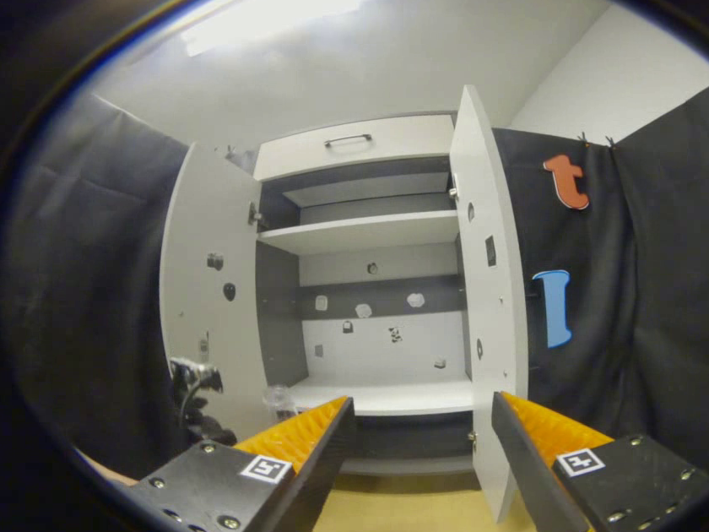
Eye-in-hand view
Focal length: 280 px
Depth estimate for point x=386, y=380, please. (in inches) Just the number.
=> 29.2
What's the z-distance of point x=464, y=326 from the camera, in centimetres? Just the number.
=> 66.6
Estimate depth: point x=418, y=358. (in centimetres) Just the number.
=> 75.2
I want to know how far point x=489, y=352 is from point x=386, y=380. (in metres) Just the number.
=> 0.499
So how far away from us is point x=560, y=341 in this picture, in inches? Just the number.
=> 28.2
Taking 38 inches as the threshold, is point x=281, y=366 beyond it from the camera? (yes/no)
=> No
